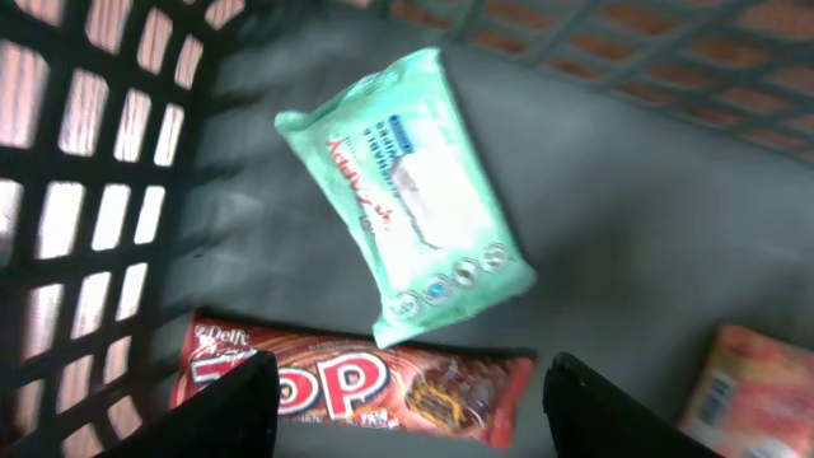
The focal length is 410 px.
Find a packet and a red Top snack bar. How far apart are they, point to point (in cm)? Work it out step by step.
Packet: at (383, 148), depth ≈ 17.8 cm
Red Top snack bar: at (430, 392), depth ≈ 20.5 cm
Offset in the image plane ≈ 11.8 cm
Depth offset = 20.5 - 17.8 = 2.7 cm
Total distance = √(offset in the image plane² + depth offset²) = √(11.8² + 2.7²) = 12.1 cm
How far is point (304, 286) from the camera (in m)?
0.213
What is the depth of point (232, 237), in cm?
20.6
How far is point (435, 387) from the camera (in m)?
0.206
